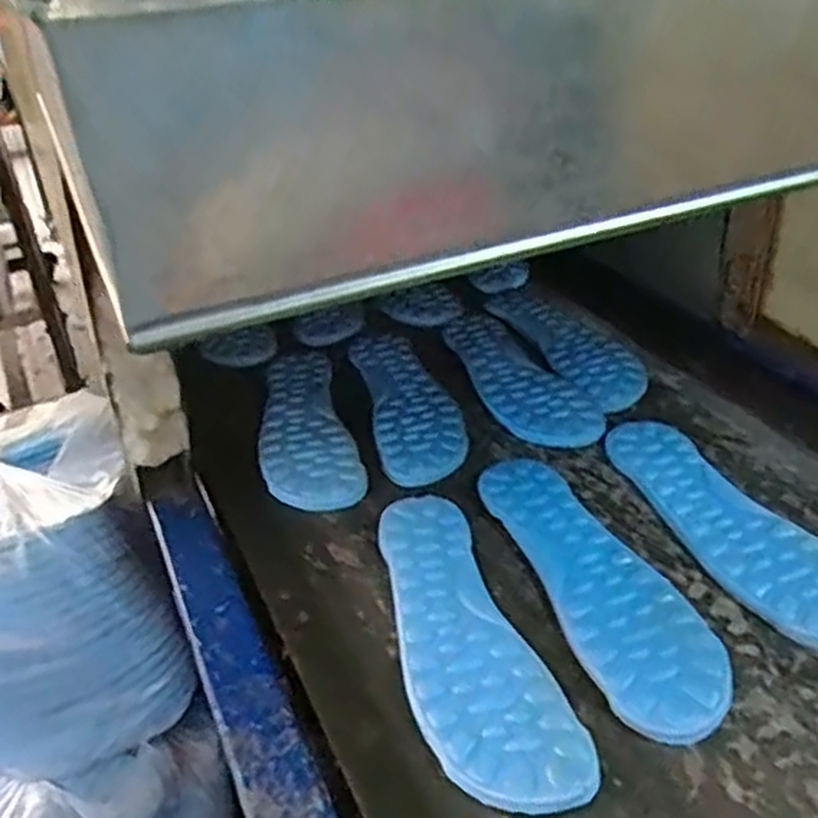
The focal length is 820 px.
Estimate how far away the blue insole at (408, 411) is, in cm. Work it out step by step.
Edge pixels: (389, 332), (435, 483)
True size ≈ 14.4 cm
Size in the image = √((435 - 389)² + (483 - 332)²) = 158 px
Depth = focal length · true size / size in the image = 820 · 14.4 / 158 = 74.7 cm
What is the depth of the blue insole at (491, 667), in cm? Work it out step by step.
Edge pixels: (384, 510), (558, 813)
True size ≈ 22.1 cm
Size in the image = √((558 - 384)² + (813 - 510)²) = 349 px
Depth = focal length · true size / size in the image = 820 · 22.1 / 349 = 51.9 cm
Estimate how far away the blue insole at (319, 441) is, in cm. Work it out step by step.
Edge pixels: (276, 358), (327, 512)
True size ≈ 14.4 cm
Size in the image = √((327 - 276)² + (512 - 358)²) = 162 px
Depth = focal length · true size / size in the image = 820 · 14.4 / 162 = 72.9 cm
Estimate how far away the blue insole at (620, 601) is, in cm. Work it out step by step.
Edge pixels: (495, 464), (712, 732)
True size ≈ 23.3 cm
Size in the image = √((712 - 495)² + (732 - 464)²) = 345 px
Depth = focal length · true size / size in the image = 820 · 23.3 / 345 = 55.4 cm
